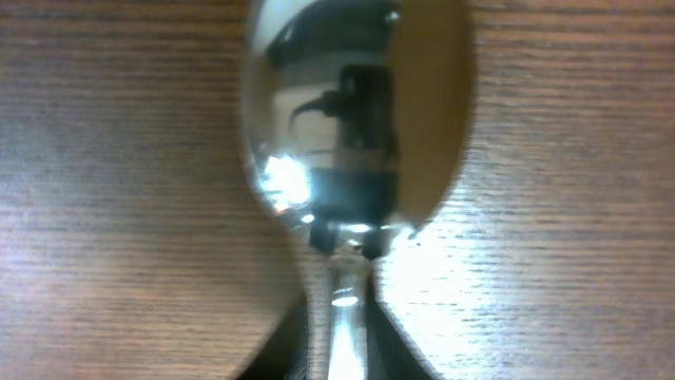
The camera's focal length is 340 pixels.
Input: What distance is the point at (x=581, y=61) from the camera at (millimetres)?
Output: 67 millimetres
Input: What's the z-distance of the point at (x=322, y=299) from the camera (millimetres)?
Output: 93 millimetres
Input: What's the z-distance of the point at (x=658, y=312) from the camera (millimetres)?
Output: 97 millimetres
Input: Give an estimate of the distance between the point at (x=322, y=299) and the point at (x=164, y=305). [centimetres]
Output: 4.4 centimetres
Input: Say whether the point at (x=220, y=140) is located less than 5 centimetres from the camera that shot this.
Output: nope
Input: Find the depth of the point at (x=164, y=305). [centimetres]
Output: 9.4 centimetres
